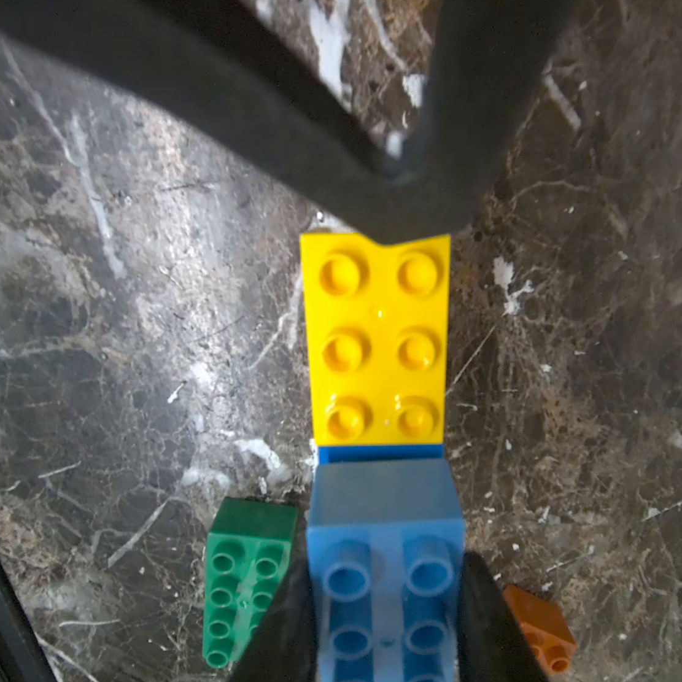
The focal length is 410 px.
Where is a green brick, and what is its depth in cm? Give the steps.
Location: (250, 538)
Opposite edges: (228, 663), (257, 502)
Size in pixels = √((257 − 228)² + (663 − 502)²) = 164 px
True size ≈ 6.5 cm
Distance = focal length × true size ÷ size in pixels = 410 × 6.5 ÷ 164 = 16.2 cm
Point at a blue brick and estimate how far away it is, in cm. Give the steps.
Location: (332, 454)
Opposite edges: (318, 455), (444, 449)
Size in pixels = √((444 − 318)² + (455 − 449)²) = 126 px
True size ≈ 3.1 cm
Distance = focal length × true size ÷ size in pixels = 410 × 3.1 ÷ 126 = 10.1 cm
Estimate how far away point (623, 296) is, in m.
0.155
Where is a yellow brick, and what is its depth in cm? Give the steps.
Location: (377, 290)
Opposite edges: (307, 339), (446, 339)
Size in pixels = 446 − 307 = 139 px
True size ≈ 3.1 cm
Distance = focal length × true size ÷ size in pixels = 410 × 3.1 ÷ 139 = 9.1 cm
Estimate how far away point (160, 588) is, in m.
0.187
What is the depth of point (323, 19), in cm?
12.2
